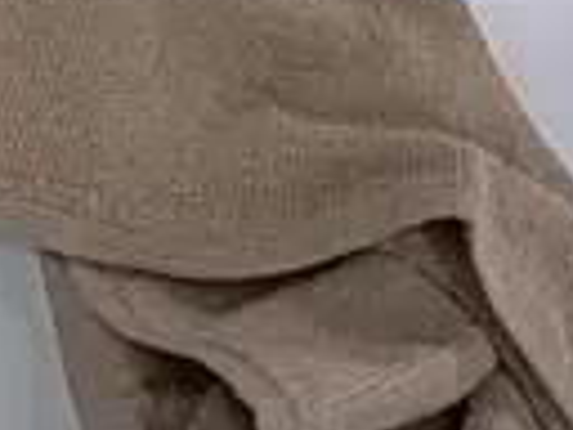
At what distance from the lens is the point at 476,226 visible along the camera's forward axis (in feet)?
0.82

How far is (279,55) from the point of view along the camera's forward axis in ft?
0.91

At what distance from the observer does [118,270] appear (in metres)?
0.25

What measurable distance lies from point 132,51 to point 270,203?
55mm

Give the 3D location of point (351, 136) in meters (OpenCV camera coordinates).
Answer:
(0.017, -0.022, 0.269)

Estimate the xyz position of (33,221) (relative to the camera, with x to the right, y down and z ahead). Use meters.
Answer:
(-0.063, 0.002, 0.236)

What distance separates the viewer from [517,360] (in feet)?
0.89

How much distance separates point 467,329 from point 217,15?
110 millimetres

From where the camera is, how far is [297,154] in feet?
0.87

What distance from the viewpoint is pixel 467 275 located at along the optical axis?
0.27 meters

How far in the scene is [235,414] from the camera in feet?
0.78

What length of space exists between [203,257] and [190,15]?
67 millimetres

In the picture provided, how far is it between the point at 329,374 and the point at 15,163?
0.09m

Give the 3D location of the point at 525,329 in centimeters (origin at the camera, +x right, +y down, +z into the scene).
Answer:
(6.2, 3.0, 26.4)

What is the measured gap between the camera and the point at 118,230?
24.9 centimetres

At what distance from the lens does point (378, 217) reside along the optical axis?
25.7 centimetres
